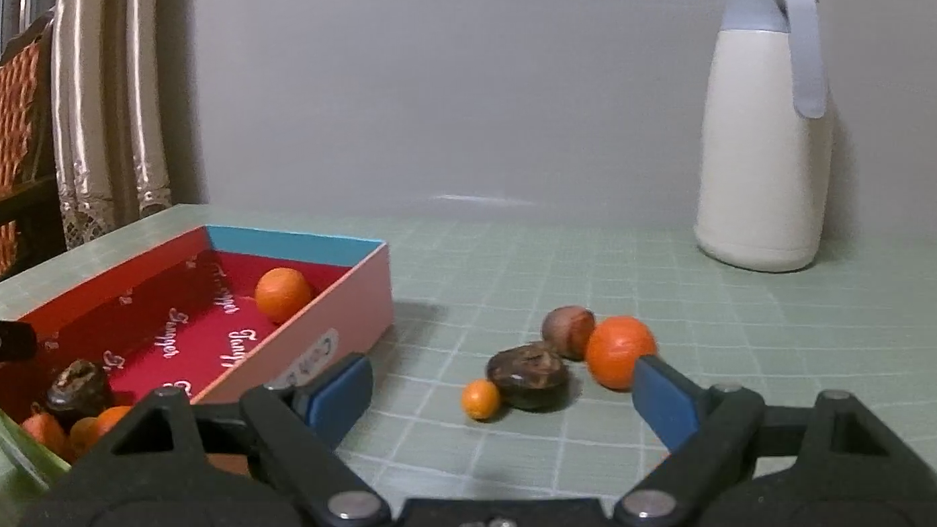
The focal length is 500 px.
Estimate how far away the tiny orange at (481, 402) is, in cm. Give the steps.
Actual size ≈ 2.1 cm
Opposite edges: (481, 378), (481, 421)
Apparent size = 421 - 378 = 43 px
Distance = focal length * actual size / apparent size = 500 * 2.1 / 43 = 24.4 cm
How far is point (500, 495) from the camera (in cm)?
18.7
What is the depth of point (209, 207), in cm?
63.6
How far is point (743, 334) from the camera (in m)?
0.304
